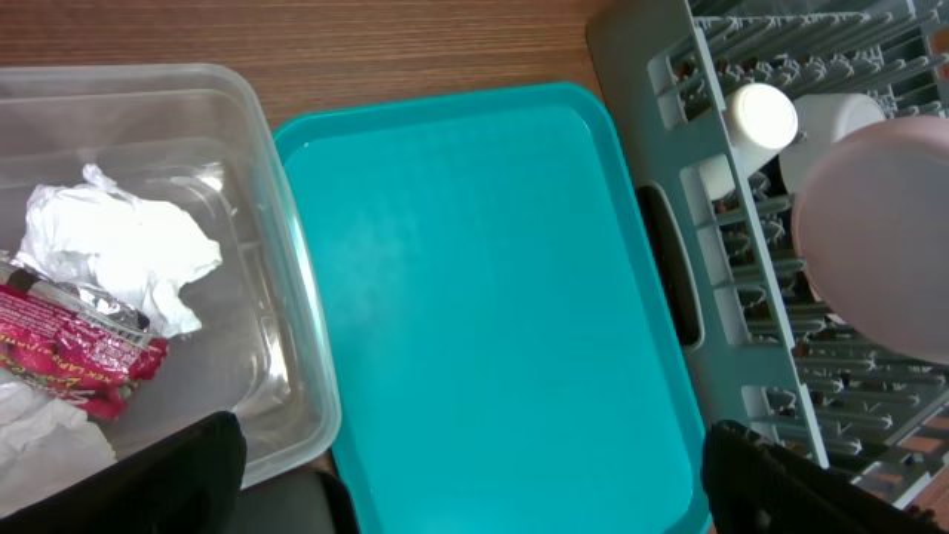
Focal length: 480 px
Left of the end effector or right of it, where's the red wrapper at (83, 358)? Answer: left
